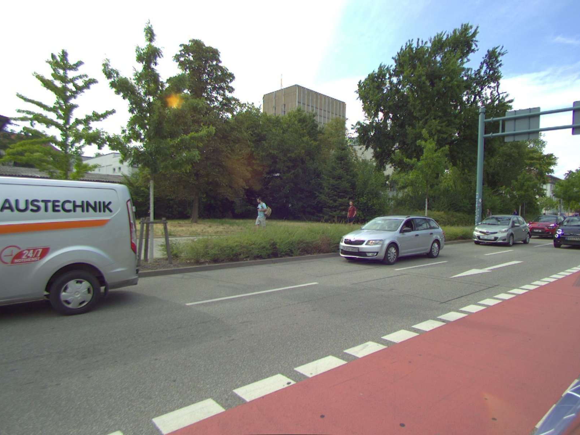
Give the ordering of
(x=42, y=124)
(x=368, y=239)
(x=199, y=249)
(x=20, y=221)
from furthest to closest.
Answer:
(x=42, y=124) > (x=368, y=239) > (x=199, y=249) > (x=20, y=221)

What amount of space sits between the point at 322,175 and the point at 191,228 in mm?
17344

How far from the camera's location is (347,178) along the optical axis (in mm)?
29617

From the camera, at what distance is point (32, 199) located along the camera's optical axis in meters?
4.96

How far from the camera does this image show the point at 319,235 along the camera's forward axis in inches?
518

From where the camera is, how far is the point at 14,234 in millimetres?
4859

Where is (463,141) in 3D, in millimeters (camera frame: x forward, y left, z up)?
(33468, -16126, 6767)

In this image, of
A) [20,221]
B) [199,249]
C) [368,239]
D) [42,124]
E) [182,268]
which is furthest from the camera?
[42,124]

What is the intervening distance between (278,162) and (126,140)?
22.1m

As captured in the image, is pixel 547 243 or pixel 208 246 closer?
pixel 208 246

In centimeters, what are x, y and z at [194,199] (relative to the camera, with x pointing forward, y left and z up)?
(2322, 614, 113)

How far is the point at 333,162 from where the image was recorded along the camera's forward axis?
30.8m

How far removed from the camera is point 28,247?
496 cm

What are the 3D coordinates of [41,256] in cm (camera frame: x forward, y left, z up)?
(506, 348, -53)

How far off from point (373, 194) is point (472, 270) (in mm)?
19945

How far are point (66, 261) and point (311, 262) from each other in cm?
681

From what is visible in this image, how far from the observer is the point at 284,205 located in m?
35.3

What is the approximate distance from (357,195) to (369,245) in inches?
771

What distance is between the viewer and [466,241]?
18635 millimetres

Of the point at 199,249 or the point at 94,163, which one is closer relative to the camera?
the point at 199,249

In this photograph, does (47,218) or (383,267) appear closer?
(47,218)

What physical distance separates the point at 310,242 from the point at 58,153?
12.3m

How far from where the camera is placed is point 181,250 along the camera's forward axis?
1008cm
